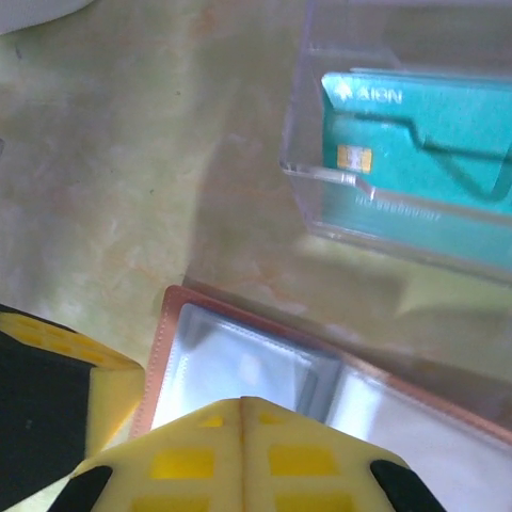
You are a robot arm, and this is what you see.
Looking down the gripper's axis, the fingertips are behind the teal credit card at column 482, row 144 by 4.1 cm.
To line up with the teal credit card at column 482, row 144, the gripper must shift right.
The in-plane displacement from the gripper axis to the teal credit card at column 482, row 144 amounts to 6.3 cm to the right and 5.4 cm up.
